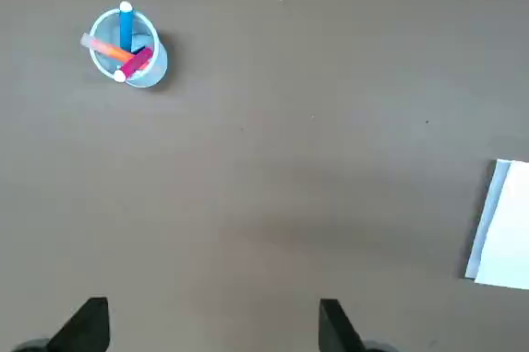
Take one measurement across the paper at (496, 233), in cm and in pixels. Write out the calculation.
Actual span ≈ 22.1 cm
Edge pixels: (496, 160), (496, 285)
Span in pixels = 285 − 160 = 125 px
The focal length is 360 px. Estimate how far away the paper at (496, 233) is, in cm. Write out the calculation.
Distance from the camera = focal length × actual span / span in pixels = 360 × 22.1 / 125 = 63.6 cm
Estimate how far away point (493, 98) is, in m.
0.573
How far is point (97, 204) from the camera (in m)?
0.600
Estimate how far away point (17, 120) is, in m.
0.575
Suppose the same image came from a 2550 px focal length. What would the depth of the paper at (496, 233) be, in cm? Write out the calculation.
Distance from the camera = focal length × actual span / span in pixels = 2550 × 22.1 / 125 = 450.8 cm
